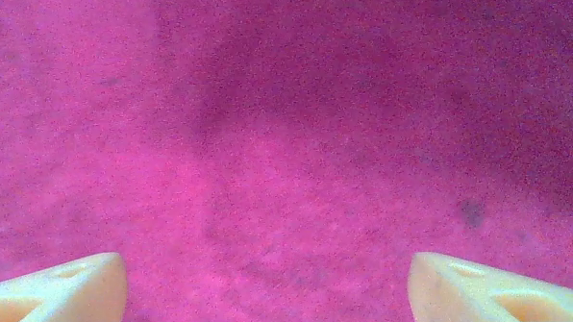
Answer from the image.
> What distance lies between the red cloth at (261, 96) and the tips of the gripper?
7.2 cm
